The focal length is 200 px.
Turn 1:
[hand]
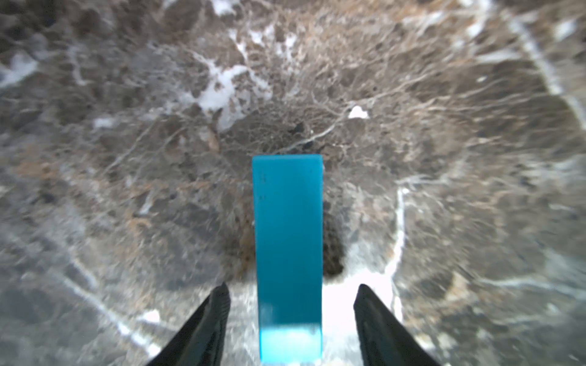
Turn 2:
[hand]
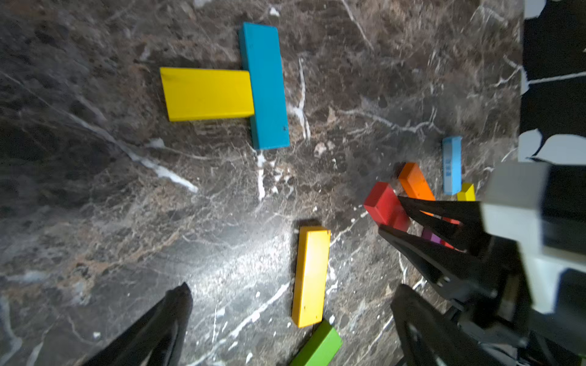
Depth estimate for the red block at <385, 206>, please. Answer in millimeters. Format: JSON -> {"result_mm": 199}
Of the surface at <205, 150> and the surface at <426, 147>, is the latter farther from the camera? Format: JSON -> {"result": true}
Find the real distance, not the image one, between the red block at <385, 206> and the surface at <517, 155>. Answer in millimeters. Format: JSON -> {"result_mm": 577}
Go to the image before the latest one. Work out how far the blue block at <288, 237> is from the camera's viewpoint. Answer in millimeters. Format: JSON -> {"result_mm": 86}
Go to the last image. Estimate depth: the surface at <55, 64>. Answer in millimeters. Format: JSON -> {"result_mm": 118}
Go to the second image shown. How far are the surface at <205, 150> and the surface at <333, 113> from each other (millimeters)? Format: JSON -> {"result_mm": 135}
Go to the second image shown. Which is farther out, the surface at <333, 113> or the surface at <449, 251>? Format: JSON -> {"result": "surface at <333, 113>"}
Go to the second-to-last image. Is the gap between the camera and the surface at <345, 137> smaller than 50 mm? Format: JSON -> {"result": false}
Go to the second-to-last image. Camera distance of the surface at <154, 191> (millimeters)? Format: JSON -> {"result_mm": 99}
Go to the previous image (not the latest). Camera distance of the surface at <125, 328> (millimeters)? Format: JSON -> {"result_mm": 107}
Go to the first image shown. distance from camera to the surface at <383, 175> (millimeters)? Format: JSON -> {"result_mm": 101}
